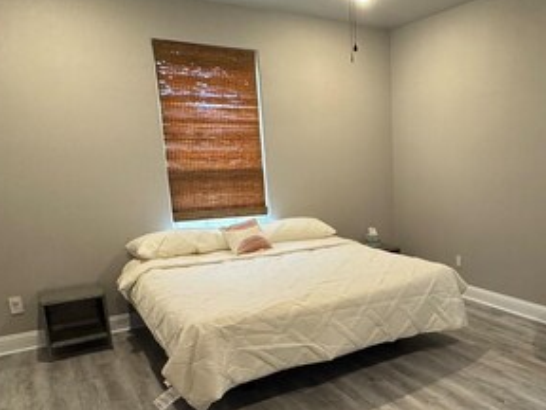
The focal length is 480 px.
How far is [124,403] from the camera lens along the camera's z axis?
10.4ft

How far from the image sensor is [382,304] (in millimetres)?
3085

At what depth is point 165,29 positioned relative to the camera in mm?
4635

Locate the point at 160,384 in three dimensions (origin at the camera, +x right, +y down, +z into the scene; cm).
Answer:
(-70, 121, 339)

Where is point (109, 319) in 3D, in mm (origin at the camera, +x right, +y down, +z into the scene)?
(-1248, 973, 4334)

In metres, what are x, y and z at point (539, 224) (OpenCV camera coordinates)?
(2.27, 0.15, 3.69)

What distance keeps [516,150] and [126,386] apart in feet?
11.5

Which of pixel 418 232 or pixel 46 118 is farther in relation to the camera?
pixel 418 232

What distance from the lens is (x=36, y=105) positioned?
14.2 feet

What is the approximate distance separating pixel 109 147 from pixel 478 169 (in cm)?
320

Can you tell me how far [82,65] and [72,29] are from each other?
0.26 m

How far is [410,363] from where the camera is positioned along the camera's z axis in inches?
127

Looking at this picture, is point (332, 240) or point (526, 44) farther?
point (332, 240)

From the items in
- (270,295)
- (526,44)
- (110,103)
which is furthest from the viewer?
(110,103)

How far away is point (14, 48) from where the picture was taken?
426cm

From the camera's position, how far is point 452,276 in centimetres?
333

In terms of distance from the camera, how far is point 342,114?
17.3 ft

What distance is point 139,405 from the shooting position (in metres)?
3.12

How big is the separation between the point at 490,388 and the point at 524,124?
2284mm

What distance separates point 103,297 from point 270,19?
9.48 feet

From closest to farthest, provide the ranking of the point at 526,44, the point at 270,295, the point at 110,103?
the point at 270,295 < the point at 526,44 < the point at 110,103

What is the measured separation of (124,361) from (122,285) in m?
0.59

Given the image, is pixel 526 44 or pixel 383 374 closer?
pixel 383 374
